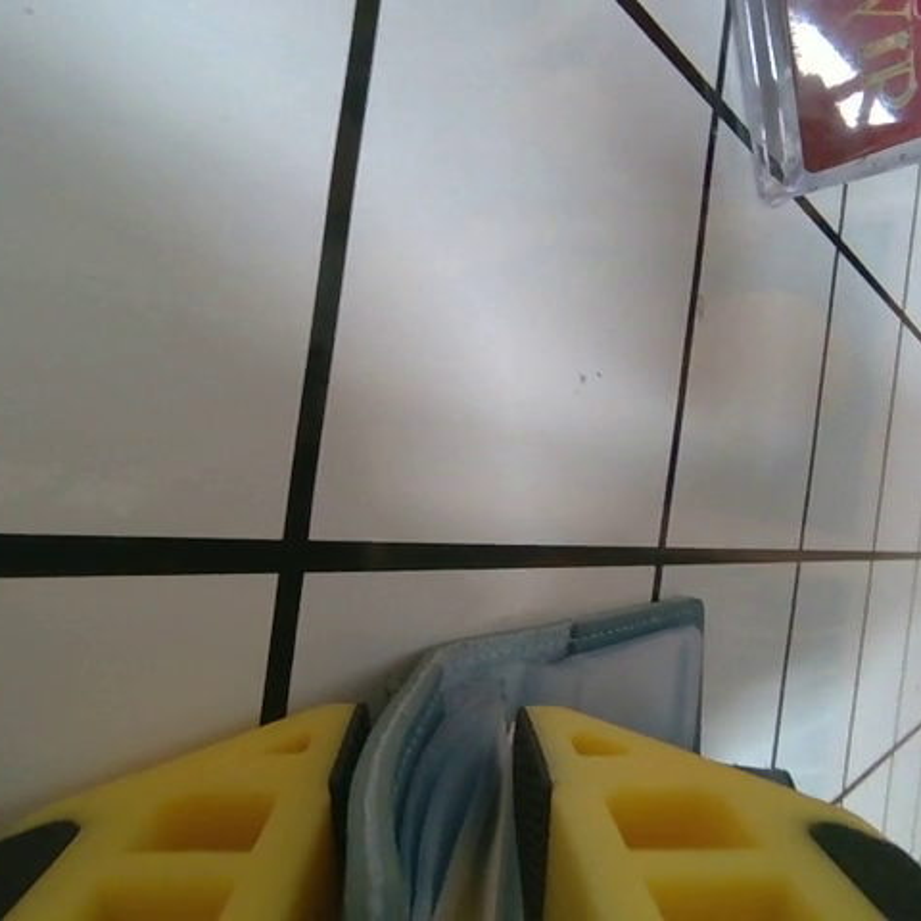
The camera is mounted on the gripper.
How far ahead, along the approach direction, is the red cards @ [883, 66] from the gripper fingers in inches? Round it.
5
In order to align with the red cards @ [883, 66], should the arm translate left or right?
right
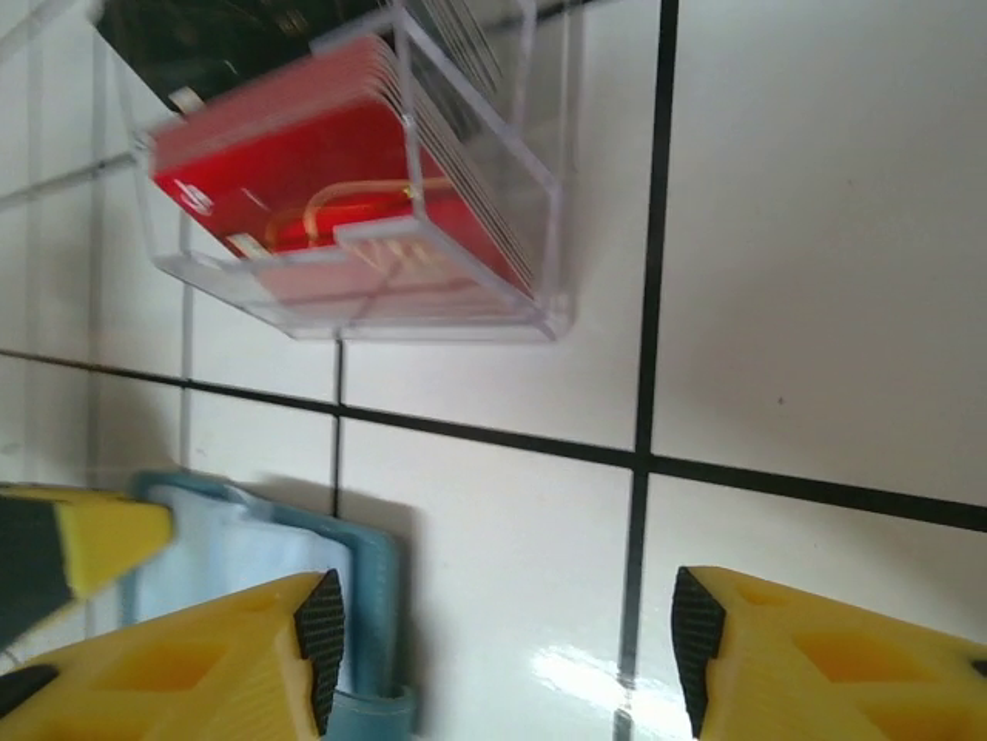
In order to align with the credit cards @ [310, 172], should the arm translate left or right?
left
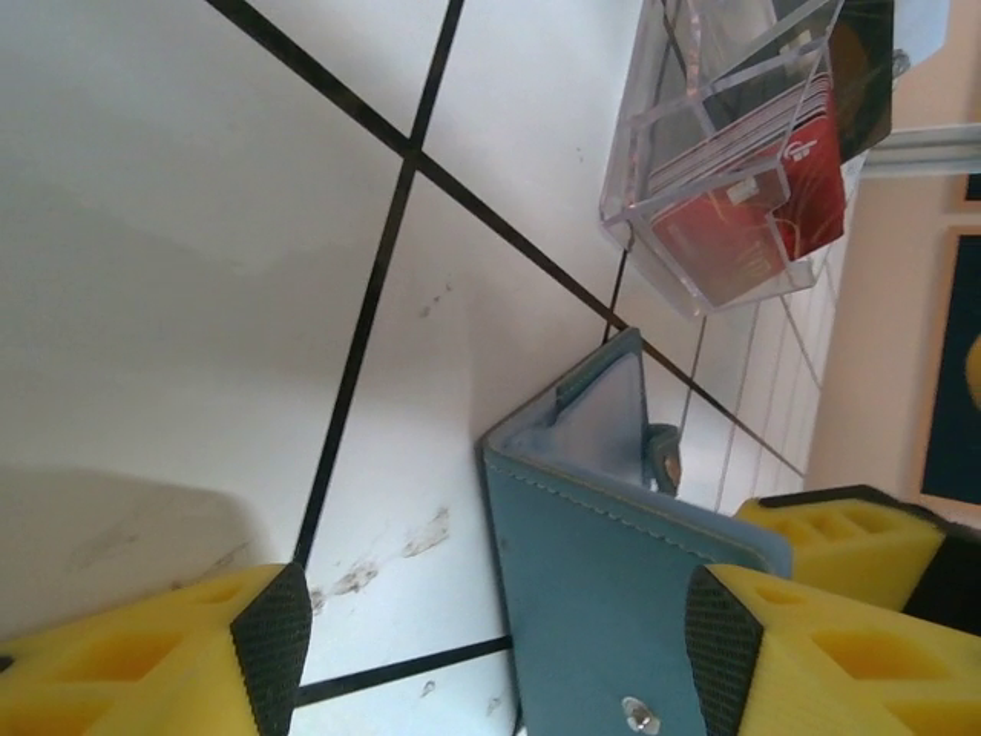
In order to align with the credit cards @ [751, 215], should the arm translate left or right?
right
